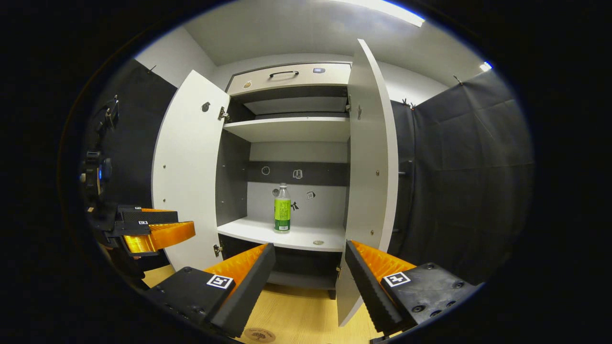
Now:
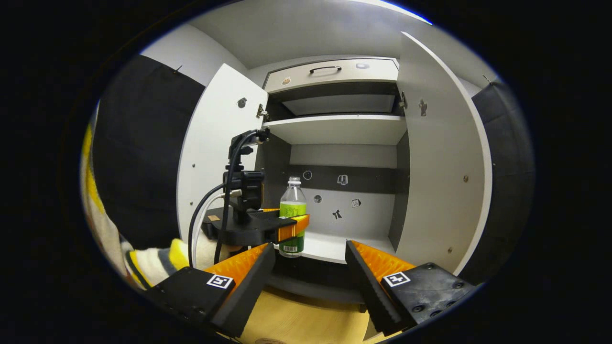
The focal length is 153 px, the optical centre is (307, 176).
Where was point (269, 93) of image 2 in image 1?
[231, 96]
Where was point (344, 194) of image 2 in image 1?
[299, 187]
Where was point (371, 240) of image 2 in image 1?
[327, 228]
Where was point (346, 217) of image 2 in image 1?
[302, 208]
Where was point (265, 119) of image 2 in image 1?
[226, 121]
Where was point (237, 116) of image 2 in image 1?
[200, 120]
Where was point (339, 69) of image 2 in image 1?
[297, 73]
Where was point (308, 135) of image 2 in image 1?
[264, 134]
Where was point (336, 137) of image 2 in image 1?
[290, 136]
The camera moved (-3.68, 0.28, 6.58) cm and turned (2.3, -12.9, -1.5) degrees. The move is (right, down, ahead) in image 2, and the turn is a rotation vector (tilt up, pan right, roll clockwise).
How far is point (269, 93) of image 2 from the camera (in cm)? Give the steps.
Same point in image 1: (231, 96)
Lens distortion: too large to triangulate
Estimated depth ≈ 51.1 cm
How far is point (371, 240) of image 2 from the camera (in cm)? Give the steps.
Same point in image 1: (327, 228)
Lens distortion: too large to triangulate
Estimated depth ≈ 48.9 cm
